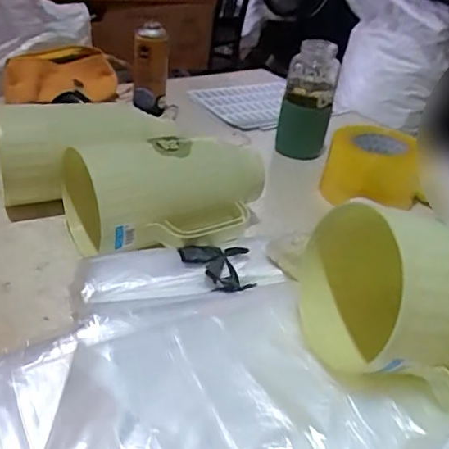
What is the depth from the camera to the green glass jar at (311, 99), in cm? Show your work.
Opposite edges: (321, 39), (296, 160)
Real size across the line of sight ≈ 20.4 cm
Apparent size = √((321 − 296)² + (160 − 39)²) = 124 px
Focal length ≈ 520 px
Depth = focal length × real size / apparent size = 520 × 20.4 / 124 = 85.5 cm
